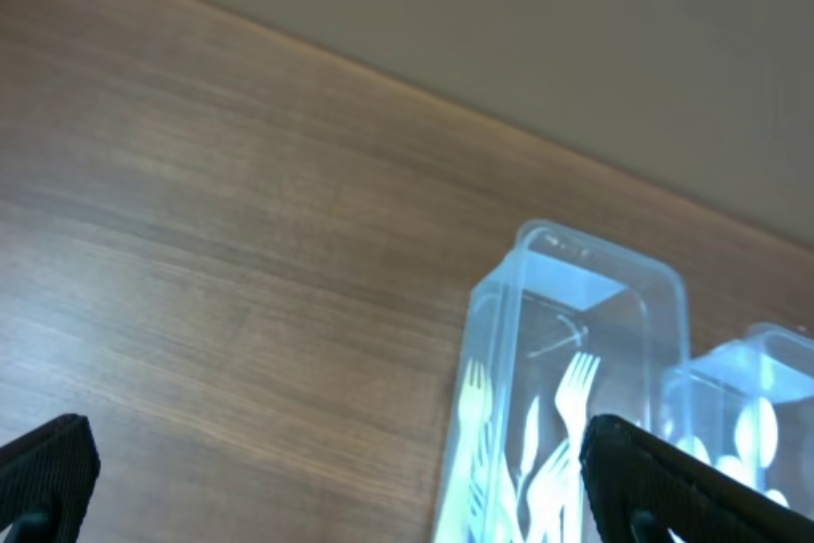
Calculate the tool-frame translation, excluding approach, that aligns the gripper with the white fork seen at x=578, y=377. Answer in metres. It's 0.197 m right and 0.210 m down.
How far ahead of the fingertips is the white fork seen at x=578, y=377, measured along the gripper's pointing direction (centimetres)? The white fork seen at x=578, y=377: 27.5 cm.
